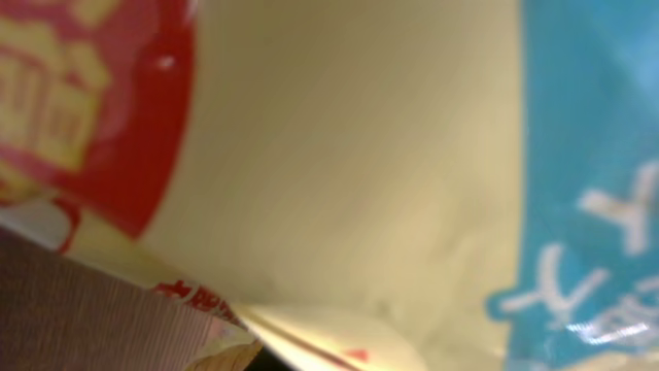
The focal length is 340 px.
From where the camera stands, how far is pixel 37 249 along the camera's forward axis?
15.3 centimetres

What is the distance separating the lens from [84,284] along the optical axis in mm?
163

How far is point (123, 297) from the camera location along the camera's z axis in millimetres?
172

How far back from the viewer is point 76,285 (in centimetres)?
16.2

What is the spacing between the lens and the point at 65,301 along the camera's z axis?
0.162m

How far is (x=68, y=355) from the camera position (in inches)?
6.62

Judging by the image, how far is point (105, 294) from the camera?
0.168m

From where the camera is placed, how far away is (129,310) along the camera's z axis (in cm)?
17.4
